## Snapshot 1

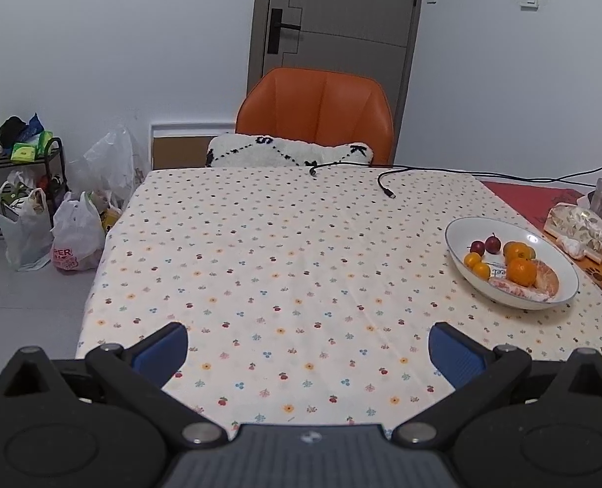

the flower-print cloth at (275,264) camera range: 44 centimeters
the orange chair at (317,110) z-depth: 111 centimeters
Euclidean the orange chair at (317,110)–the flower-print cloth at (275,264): 81 centimeters
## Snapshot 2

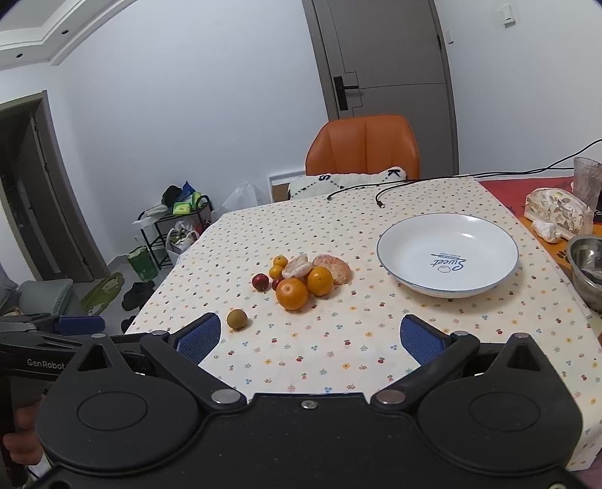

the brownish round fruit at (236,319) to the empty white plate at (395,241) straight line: 26 centimeters
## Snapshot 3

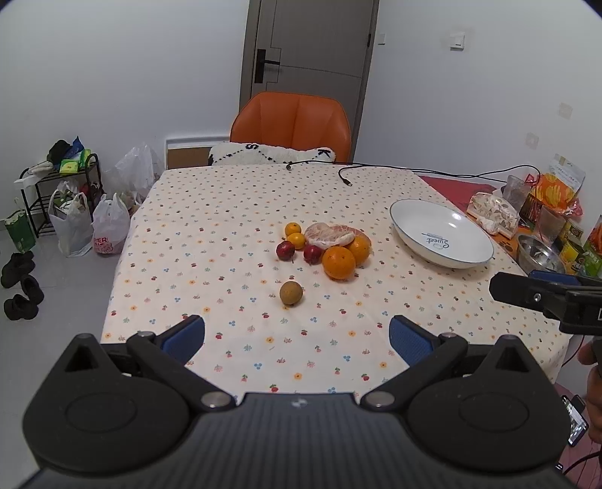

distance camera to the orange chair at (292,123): 107 centimeters
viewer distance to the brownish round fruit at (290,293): 31 centimeters
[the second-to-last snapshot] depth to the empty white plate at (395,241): 42 centimeters
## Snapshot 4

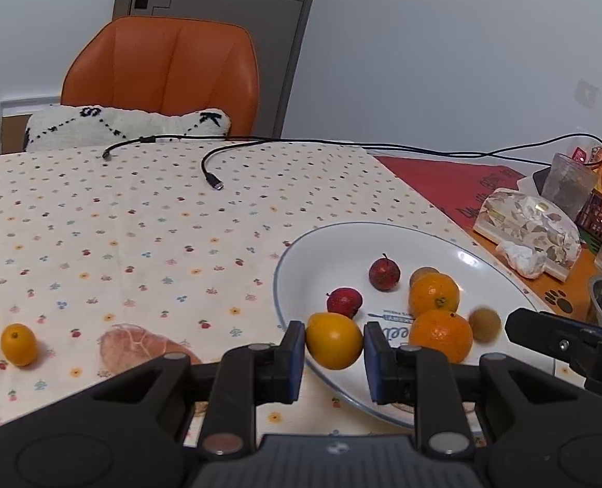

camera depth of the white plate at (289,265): 26 centimeters
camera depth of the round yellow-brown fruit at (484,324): 26 centimeters
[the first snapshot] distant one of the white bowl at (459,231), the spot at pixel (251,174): the spot at pixel (251,174)
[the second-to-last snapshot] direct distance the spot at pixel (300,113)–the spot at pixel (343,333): 100 centimeters
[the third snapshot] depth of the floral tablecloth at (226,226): 44 centimeters
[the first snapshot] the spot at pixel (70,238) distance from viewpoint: 135 centimeters
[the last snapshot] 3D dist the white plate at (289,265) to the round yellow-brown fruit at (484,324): 15 centimeters
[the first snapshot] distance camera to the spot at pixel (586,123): 85 centimeters
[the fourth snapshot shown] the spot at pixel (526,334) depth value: 16 centimeters
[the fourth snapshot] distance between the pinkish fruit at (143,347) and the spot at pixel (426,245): 25 centimeters
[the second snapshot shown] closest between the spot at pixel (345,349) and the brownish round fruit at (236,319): the spot at pixel (345,349)
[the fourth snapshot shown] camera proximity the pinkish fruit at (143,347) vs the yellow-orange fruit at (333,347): the yellow-orange fruit
